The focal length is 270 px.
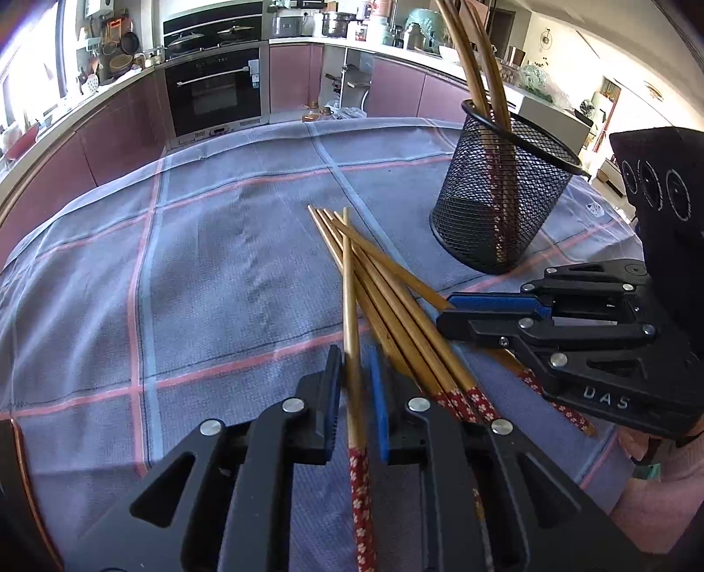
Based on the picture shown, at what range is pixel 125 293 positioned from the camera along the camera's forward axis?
127 mm

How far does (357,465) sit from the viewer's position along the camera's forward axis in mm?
90

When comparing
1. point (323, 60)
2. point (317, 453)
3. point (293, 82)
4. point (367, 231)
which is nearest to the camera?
point (317, 453)

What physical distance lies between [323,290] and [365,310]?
2.6cm

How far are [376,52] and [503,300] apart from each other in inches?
53.10

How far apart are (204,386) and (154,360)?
35 mm

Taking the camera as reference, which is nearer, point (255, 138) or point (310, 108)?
point (255, 138)

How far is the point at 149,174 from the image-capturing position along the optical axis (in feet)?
0.648

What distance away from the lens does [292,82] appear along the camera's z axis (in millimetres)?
1693

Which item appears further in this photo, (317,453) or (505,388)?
(505,388)

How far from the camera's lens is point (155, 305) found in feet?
0.418

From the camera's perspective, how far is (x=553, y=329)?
8.9cm

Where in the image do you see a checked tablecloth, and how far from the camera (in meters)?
(219, 286), 0.142 meters

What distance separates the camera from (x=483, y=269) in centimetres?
17.3

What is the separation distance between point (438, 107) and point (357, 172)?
2.605 ft

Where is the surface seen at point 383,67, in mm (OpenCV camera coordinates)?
(130, -990, 935)

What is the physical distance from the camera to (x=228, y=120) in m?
1.723

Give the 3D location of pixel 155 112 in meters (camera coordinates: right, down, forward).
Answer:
(-1.473, -1.272, 1.282)
